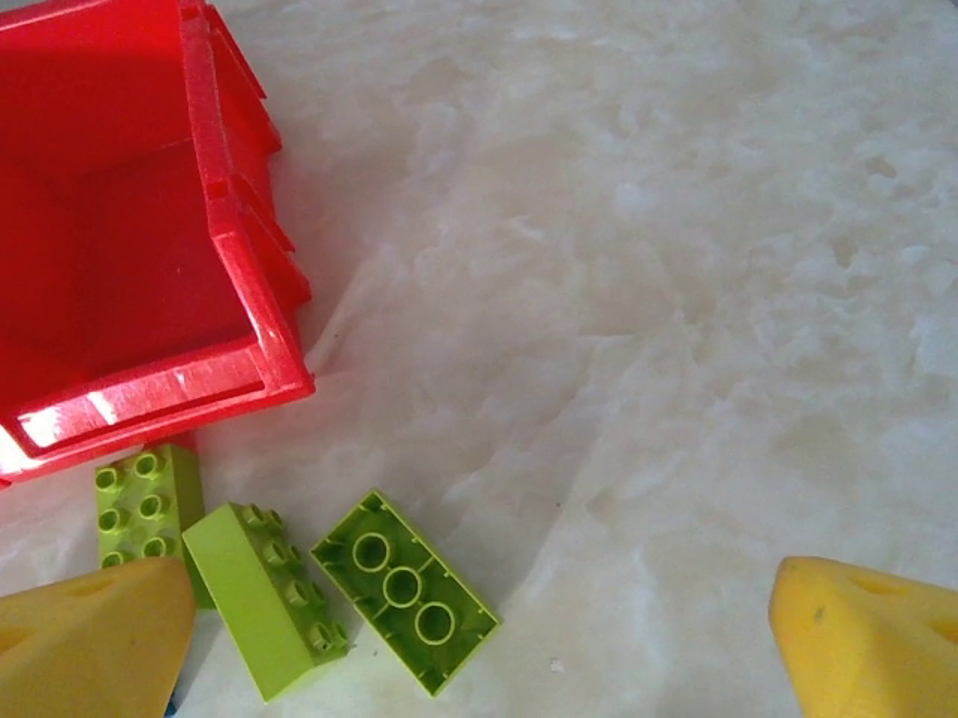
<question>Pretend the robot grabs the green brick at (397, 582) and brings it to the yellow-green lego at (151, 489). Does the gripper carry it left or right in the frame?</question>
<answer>left</answer>
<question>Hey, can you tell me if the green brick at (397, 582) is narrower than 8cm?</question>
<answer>yes</answer>
